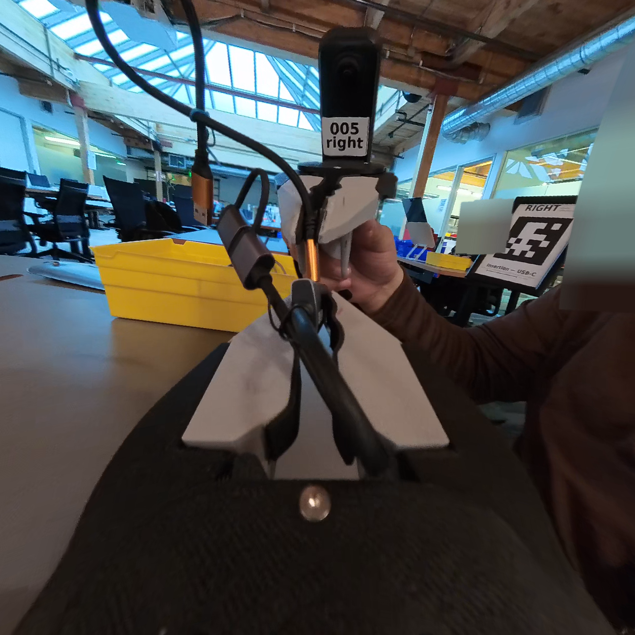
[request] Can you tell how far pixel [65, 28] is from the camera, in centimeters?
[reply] Around 465.3 cm
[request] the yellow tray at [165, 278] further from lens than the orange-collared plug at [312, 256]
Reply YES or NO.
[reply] YES
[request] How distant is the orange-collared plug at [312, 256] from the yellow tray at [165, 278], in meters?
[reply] Around 0.317 m
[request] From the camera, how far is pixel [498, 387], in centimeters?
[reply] Around 38.9 cm
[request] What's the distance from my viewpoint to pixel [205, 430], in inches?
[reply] Around 2.6 in
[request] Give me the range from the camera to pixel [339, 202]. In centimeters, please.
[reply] Around 14.4 cm
